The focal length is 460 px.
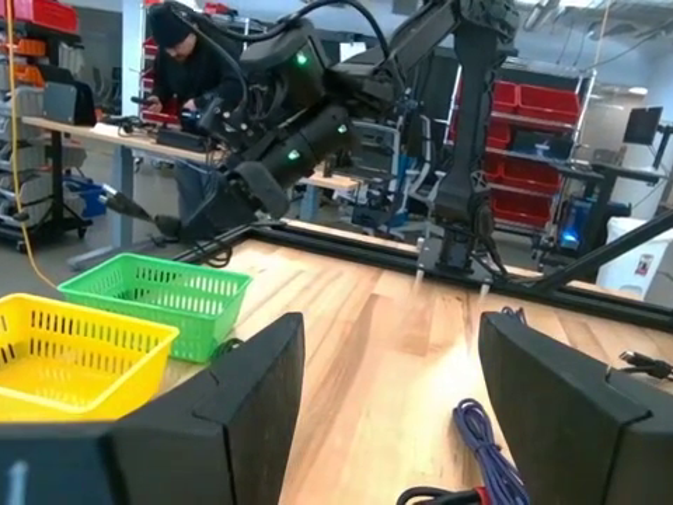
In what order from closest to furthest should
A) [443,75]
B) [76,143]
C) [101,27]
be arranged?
[76,143]
[443,75]
[101,27]

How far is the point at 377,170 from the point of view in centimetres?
235.1

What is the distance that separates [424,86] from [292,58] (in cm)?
416.2

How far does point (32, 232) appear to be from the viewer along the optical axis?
2728mm

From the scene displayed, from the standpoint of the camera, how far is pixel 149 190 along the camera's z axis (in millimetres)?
3991

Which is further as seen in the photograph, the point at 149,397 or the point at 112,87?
the point at 112,87

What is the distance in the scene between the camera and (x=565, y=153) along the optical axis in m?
3.76

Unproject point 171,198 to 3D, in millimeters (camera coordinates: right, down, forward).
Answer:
(-1386, -455, 3884)

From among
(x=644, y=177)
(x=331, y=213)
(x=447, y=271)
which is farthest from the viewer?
(x=644, y=177)

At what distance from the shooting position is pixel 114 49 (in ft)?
15.74

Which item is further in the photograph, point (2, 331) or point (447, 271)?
point (447, 271)

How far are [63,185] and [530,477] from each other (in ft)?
11.19

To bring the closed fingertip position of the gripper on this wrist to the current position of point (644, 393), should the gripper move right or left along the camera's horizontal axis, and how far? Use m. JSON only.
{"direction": "right", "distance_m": 0.031}

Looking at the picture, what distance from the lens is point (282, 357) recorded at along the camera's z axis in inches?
3.23

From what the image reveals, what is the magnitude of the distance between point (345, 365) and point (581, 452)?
0.40 metres

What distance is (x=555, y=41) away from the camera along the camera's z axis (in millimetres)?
4165

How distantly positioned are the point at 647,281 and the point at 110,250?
3.73 m

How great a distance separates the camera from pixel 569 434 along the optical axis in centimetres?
6.9

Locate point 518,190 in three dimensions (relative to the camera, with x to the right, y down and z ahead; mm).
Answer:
(1572, -540, 3863)

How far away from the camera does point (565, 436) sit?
7.0 cm

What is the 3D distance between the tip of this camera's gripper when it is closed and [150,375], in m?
0.29

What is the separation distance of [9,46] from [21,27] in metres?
0.20

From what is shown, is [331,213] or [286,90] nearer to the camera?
[286,90]

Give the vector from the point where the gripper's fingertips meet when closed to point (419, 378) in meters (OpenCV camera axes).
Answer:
(0.070, 0.107, 0.346)

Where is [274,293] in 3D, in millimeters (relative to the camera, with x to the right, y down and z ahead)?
(-82, 55, 607)

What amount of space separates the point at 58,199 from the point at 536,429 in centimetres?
327.0

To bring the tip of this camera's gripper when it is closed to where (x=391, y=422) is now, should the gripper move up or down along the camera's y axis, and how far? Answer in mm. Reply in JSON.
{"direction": "down", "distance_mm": 124}
